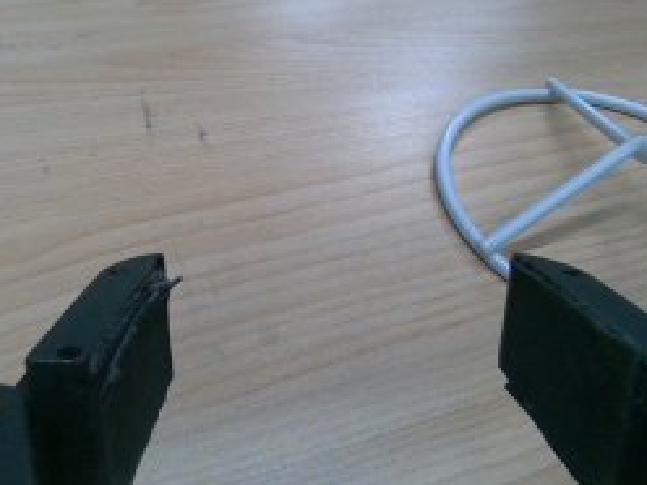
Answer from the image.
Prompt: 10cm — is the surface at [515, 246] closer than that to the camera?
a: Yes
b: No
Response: b

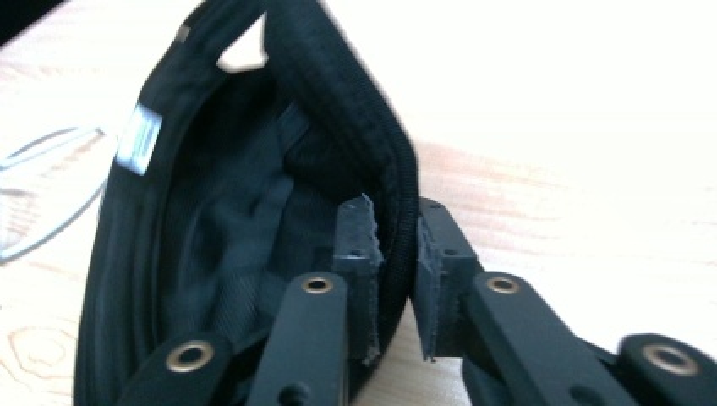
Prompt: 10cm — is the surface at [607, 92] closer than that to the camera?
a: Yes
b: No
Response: b

